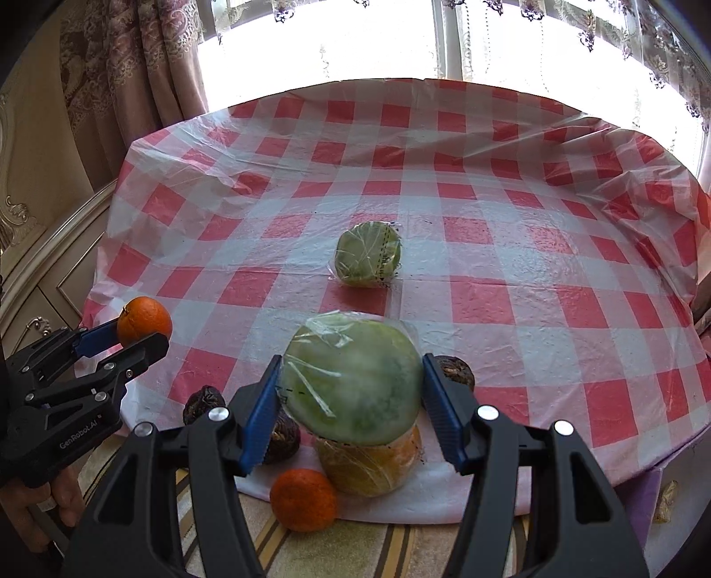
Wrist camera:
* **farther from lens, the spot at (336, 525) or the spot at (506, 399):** spot at (506, 399)
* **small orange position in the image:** (303, 498)
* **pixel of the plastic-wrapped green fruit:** (353, 385)
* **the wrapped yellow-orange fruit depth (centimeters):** 12.0
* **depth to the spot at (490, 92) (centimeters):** 39.7
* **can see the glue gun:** 0
